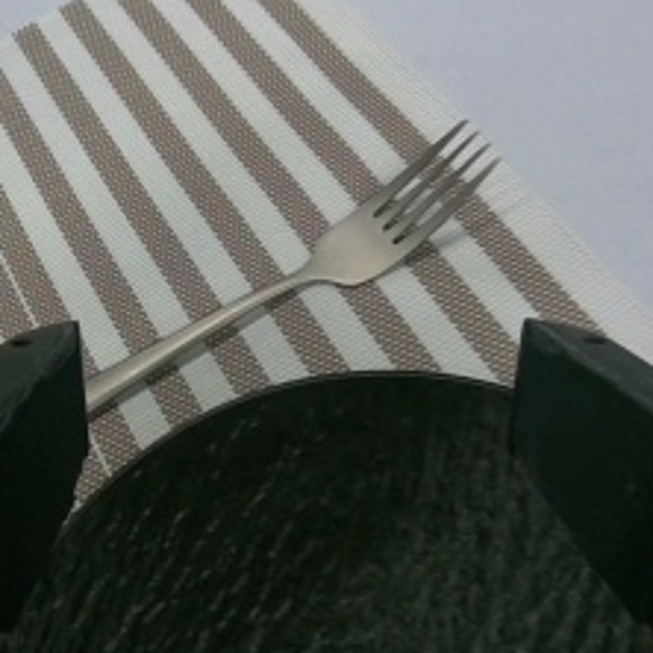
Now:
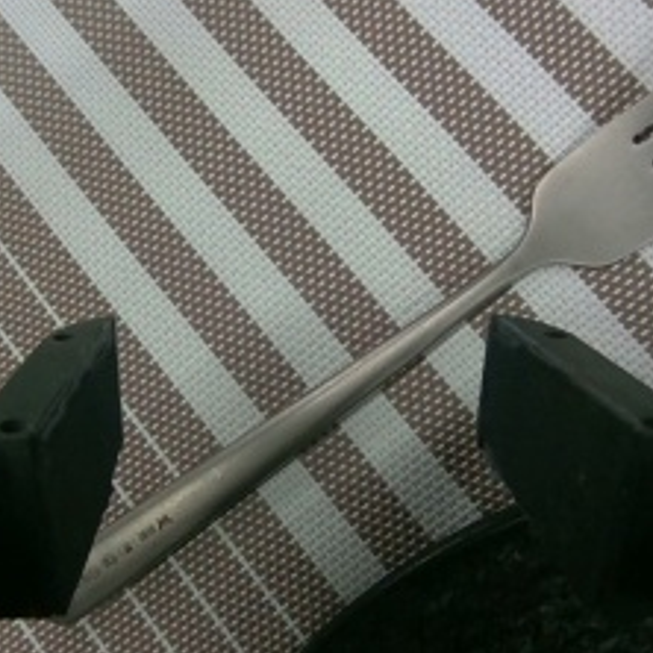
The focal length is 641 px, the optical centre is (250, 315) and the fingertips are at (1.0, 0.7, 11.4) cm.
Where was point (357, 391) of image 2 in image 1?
[190, 345]
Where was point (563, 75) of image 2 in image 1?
[339, 175]
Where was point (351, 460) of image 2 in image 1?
[183, 392]
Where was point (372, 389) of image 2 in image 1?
[200, 345]
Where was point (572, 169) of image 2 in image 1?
[340, 229]
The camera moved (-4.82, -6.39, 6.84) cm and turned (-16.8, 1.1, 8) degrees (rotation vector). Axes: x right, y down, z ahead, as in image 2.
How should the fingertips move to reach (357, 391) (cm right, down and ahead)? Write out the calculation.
Match in image 1: (190, 345)
Lens distortion: small
With the camera's turn undone = (190, 345) rotated by (16.8, -1.1, -8) degrees = (167, 164)
Shift in y = 164 − 391 = -227 px
Pixels from centre = 164 − 315 = -151 px
Depth = (focal length × move down − pixels from centre × move ahead) / shift = (641 × (-6.39) − (-151) × 6.84) / (-227) = (-4095.99 − (-1032.84)) / (-227) = -3063.15 / (-227) = 13.5 cm
Right of the camera = (x − centre x) × depth / focal length = (357 − 250) × 13.5 / 641 = 2.3 cm
Down from the camera = (y − centre y) × depth / focal length = (391 − 315) × 13.5 / 641 = 1.6 cm
From the fingertips = (right, down, depth) − fingertips = (2.3, 1.6, 13.5) − (1.0, 0.7, 11.4) = (1.3, 0.9, 2.1) cm
Between the fingers? no
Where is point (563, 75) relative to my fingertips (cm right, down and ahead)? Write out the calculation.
Match in image 1: (339, 175)
Lens distortion: small
With the camera's turn undone = (339, 175) rotated by (16.8, -1.1, -8) degrees = (299, -53)
Shift in x = 299 − 563 = -264 px
Pixels from centre = 299 − 250 = 49 px
Depth = (focal length × move right − pixels from centre × move ahead) / shift = (641 × (-4.82) − 49 × 6.84) / (-264) = (-3089.62 − 335.16) / (-264) = -3424.78 / (-264) = 13.0 cm
Right of the camera = (x − centre x) × depth / focal length = (563 − 250) × 13.0 / 641 = 6.3 cm
Down from the camera = (y − centre y) × depth / focal length = (75 − 315) × 13.0 / 641 = -4.9 cm
From the fingertips = (right, down, depth) − fingertips = (6.3, -4.9, 13.0) − (1.0, 0.7, 11.4) = (5.3, -5.6, 1.6) cm
Between the fingers? no
